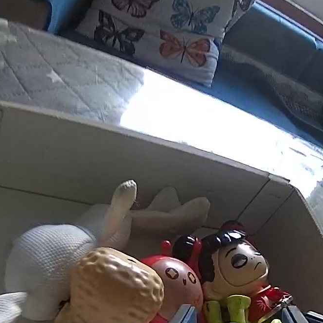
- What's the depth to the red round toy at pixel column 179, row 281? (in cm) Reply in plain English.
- Approximately 19.5cm.
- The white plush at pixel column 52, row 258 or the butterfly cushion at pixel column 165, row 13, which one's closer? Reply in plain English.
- That would be the white plush.
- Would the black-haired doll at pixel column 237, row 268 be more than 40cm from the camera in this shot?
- no
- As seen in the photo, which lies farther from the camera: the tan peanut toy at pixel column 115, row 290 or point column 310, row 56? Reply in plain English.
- Point column 310, row 56.
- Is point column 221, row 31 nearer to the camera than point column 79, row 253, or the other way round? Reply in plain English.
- The nearer one is point column 79, row 253.
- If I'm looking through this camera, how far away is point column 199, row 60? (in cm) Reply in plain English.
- Looks like 147.3cm.
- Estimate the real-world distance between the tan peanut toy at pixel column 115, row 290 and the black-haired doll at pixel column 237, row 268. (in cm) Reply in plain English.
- About 9.6cm, straight-line.
